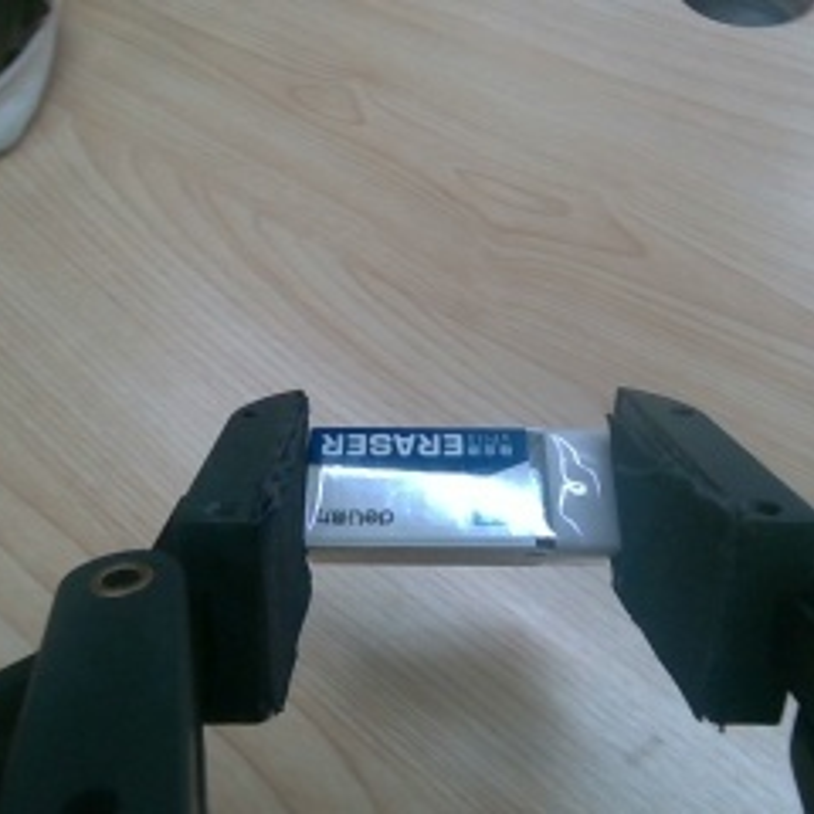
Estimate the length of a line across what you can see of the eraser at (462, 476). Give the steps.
True size ≈ 1.6 cm
Opposite edges: (462, 429), (462, 564)
Apparent size = 564 - 429 = 135 px
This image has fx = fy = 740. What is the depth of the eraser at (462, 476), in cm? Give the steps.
Depth = focal length · true size / apparent size = 740 · 1.6 / 135 = 8.8 cm
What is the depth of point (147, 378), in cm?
19.4
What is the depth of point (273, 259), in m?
0.21
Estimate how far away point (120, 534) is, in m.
0.17
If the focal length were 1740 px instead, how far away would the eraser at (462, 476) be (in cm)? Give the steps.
Depth = focal length · true size / apparent size = 1740 · 1.6 / 135 = 20.6 cm
